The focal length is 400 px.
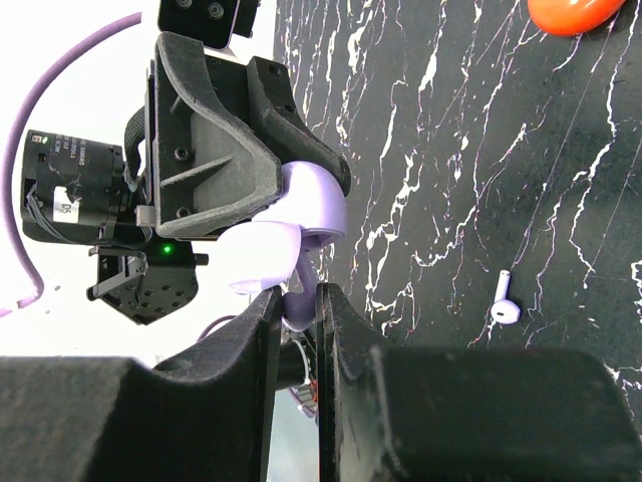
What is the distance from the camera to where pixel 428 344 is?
1.077ft

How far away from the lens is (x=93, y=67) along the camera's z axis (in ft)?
1.806

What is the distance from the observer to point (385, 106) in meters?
0.357

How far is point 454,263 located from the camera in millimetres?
295

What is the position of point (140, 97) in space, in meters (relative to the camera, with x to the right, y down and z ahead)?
(-0.273, -0.222, 0.592)

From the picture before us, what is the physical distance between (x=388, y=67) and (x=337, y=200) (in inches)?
10.33

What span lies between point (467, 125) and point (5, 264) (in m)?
0.665

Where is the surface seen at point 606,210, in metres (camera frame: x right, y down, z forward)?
(0.143, -0.017, 0.196)

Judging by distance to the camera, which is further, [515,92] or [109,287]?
[109,287]

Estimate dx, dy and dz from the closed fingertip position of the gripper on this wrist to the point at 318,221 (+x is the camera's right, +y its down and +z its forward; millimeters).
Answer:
(7, -24, -22)

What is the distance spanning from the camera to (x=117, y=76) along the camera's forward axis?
56.7cm

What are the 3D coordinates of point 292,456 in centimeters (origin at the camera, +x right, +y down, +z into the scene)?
(-5.0, 36.4, 67.5)

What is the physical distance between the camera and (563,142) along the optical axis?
21.3 centimetres

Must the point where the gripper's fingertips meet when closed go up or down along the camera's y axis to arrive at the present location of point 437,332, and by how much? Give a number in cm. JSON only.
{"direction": "down", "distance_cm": 5.4}

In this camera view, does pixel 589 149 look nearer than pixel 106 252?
Yes

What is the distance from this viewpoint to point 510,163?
244 mm

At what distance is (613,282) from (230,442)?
0.210m

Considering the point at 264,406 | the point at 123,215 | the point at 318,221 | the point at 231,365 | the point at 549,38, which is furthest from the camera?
the point at 123,215

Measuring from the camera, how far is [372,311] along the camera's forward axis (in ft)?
1.329

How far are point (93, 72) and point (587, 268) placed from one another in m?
0.633

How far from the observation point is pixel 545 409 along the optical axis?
31 millimetres

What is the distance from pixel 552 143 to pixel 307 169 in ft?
0.526

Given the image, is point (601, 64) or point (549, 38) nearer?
point (601, 64)

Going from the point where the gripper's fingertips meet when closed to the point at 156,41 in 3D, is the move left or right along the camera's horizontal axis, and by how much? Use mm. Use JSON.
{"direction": "left", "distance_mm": 73}

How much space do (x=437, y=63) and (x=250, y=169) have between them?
0.214 m

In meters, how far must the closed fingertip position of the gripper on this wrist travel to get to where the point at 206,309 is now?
0.720

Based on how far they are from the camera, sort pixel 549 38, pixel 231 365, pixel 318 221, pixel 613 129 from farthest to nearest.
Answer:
1. pixel 549 38
2. pixel 613 129
3. pixel 318 221
4. pixel 231 365
